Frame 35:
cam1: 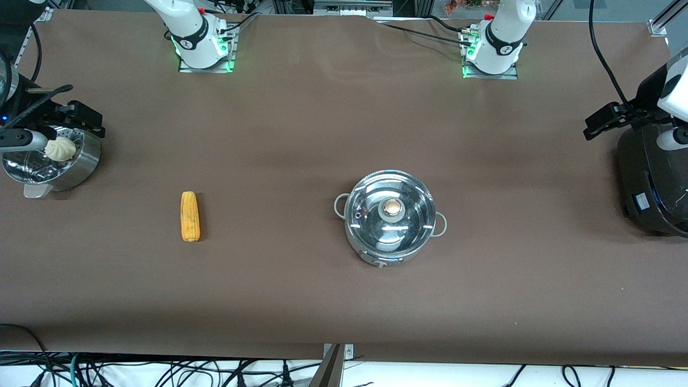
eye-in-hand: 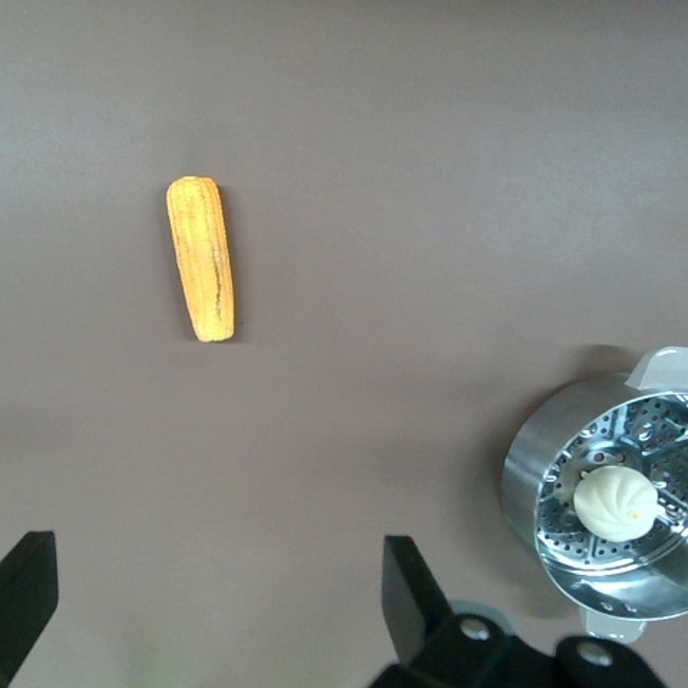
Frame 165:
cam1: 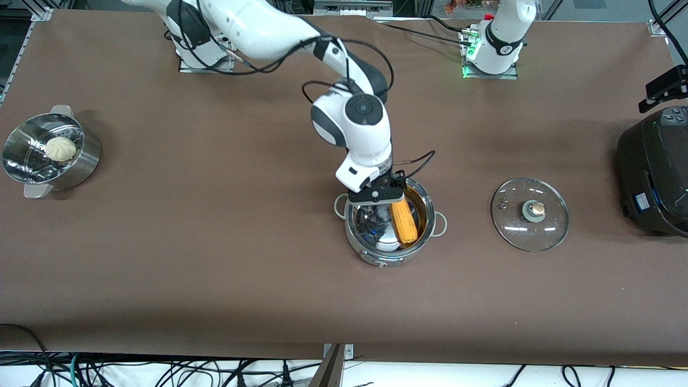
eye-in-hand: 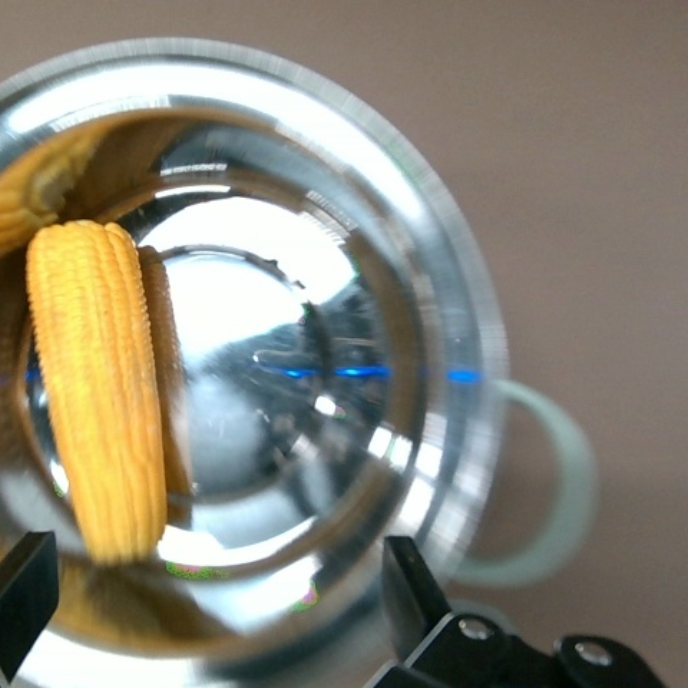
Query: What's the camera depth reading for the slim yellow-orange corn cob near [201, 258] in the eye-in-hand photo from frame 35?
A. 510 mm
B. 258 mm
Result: A. 510 mm
